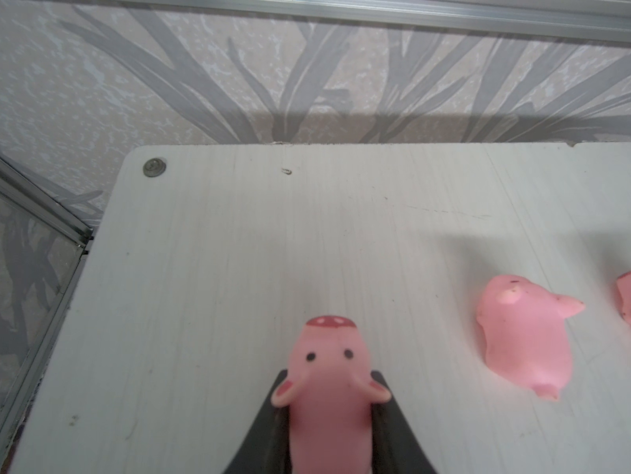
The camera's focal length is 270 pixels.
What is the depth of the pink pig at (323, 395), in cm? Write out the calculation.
Physical span: about 2.7 cm
Edge pixels: (280, 383), (370, 410)
Span in the image = sqrt((370 - 280)^2 + (410 - 383)^2) = 94 px
Distance from the camera = focal length * physical span / span in the image = 270 * 2.7 / 94 = 7.8 cm
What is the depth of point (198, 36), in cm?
27.2
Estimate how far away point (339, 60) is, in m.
0.298
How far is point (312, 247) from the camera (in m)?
0.144
